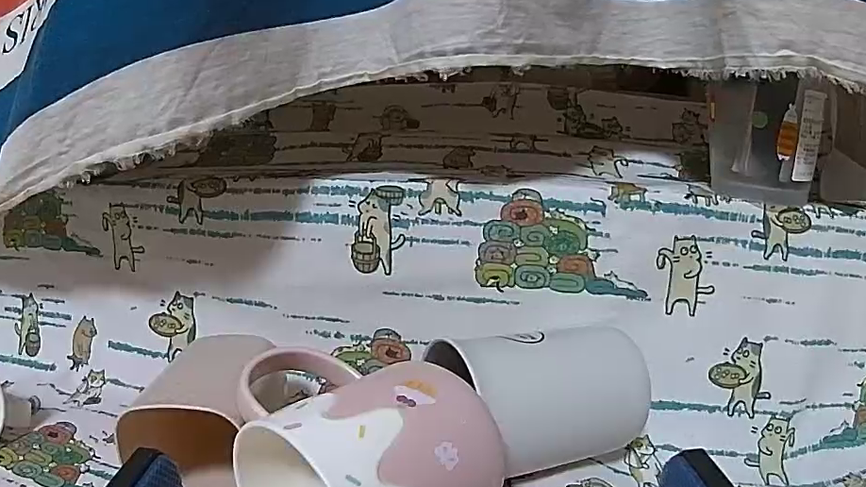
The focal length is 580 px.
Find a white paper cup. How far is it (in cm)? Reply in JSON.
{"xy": [565, 395], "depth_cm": 28.0}
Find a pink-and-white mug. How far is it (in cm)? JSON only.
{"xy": [356, 480], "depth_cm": 18.8}
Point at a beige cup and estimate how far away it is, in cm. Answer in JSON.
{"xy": [198, 404], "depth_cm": 24.2}
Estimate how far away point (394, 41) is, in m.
0.299
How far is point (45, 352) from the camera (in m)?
0.408
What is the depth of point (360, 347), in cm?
38.4
